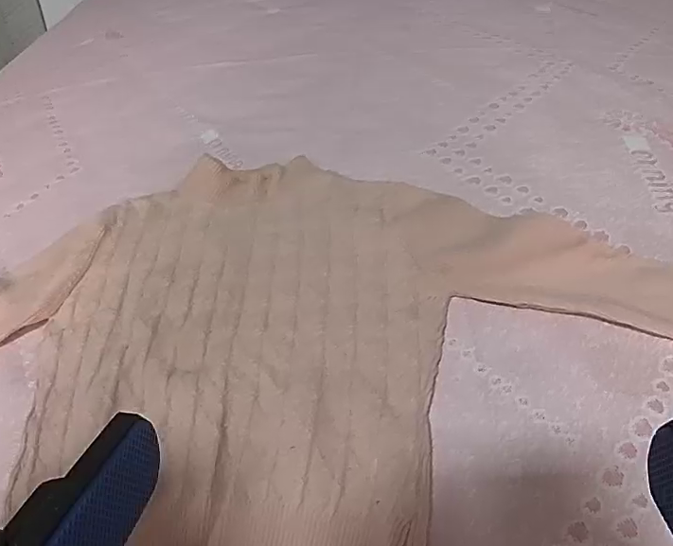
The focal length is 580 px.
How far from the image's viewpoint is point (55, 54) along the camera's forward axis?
1.20 m

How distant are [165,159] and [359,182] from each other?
278 millimetres

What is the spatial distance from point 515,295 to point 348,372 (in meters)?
0.16

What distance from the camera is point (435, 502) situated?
0.36 meters

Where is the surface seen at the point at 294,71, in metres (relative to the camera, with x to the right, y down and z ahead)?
(-0.071, -0.318, 0.893)

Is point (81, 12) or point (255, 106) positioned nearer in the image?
point (255, 106)

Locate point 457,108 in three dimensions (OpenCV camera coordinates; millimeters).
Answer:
(159, -220, 750)

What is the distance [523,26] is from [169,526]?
97.7 centimetres

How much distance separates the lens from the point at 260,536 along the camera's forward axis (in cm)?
34.8

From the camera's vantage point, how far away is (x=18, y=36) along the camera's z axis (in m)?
2.21

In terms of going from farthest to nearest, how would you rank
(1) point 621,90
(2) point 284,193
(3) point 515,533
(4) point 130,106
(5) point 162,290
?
(4) point 130,106
(1) point 621,90
(2) point 284,193
(5) point 162,290
(3) point 515,533

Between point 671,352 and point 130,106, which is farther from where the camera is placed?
point 130,106

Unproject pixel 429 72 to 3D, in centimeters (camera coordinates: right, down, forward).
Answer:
(13.5, -30.2, 83.8)

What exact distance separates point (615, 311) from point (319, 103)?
0.51 metres

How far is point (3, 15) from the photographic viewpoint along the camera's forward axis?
208.6cm

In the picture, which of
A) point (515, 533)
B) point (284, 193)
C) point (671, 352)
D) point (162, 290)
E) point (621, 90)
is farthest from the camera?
point (621, 90)

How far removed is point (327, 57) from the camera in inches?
36.35

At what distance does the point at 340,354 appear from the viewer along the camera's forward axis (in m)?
0.46

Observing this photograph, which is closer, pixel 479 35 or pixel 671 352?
pixel 671 352

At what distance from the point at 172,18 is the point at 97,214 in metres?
0.78

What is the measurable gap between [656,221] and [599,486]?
0.32m

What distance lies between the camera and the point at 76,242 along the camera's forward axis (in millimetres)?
610

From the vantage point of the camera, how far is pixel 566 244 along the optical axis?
50.6 cm
